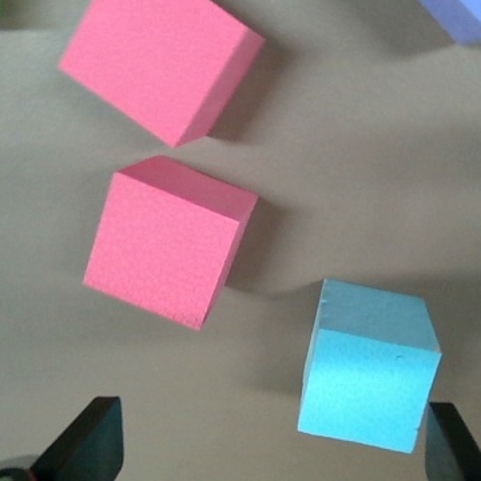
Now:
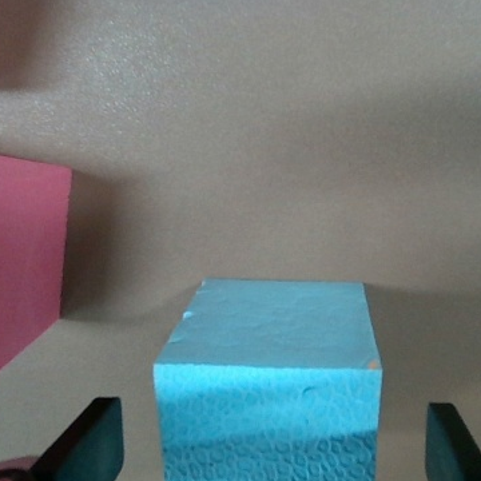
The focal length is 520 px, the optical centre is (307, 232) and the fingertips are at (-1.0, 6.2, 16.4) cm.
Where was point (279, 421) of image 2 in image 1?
[378, 371]
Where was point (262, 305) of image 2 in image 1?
[366, 302]
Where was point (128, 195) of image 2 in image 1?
[286, 215]
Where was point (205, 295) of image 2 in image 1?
[329, 290]
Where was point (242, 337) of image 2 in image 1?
[361, 321]
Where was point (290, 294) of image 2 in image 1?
[382, 298]
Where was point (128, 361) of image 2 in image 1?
[267, 320]
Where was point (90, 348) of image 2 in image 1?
[243, 307]
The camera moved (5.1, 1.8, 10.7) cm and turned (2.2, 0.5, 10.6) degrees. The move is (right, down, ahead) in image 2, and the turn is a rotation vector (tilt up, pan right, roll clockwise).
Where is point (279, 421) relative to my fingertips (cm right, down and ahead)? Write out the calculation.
Match in image 1: (378, 371)
Lens distortion: small
With the camera's turn undone = (378, 371) rotated by (-2.2, -0.5, -10.6) degrees = (401, 377)
Parallax in x = 401 − 279 = 122 px
Pixels from centre = 401 − 307 = 94 px
Depth = (focal length × move right − pixels from centre × move ahead) / parallax = (520 × 5.1 − 94 × 10.7) / 122 = (2652 − 1005.8) / 122 = 1646.2 / 122 = 13.5 cm
Right of the camera = (x − centre x) × depth / focal length = (279 − 307) × 13.5 / 520 = -0.7 cm
Down from the camera = (y − centre y) × depth / focal length = (421 − 232) × 13.5 / 520 = 4.9 cm
From the fingertips = (right, down, depth) − fingertips = (-0.7, 4.9, 13.5) − (-1.0, 6.2, 16.4) = (0.3, -1.3, -2.9) cm
Is that point where the fingertips would close? maybe
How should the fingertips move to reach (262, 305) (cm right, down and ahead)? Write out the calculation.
Match in image 1: (366, 302)
Lens distortion: small
With the camera's turn undone = (366, 302) rotated by (-2.2, -0.5, -10.6) degrees = (376, 311)
Parallax in x = 376 − 262 = 114 px
Pixels from centre = 376 − 307 = 69 px
Depth = (focal length × move right − pixels from centre × move ahead) / parallax = (520 × 5.1 − 69 × 10.7) / 114 = (2652 − 738.3) / 114 = 1913.7 / 114 = 16.8 cm
Right of the camera = (x − centre x) × depth / focal length = (262 − 307) × 16.8 / 520 = -1.5 cm
Down from the camera = (y − centre y) × depth / focal length = (305 − 232) × 16.8 / 520 = 2.4 cm
From the fingertips = (right, down, depth) − fingertips = (-1.5, 2.4, 16.8) − (-1.0, 6.2, 16.4) = (-0.5, -3.8, 0.4) cm
Is that point where the fingertips would close? no
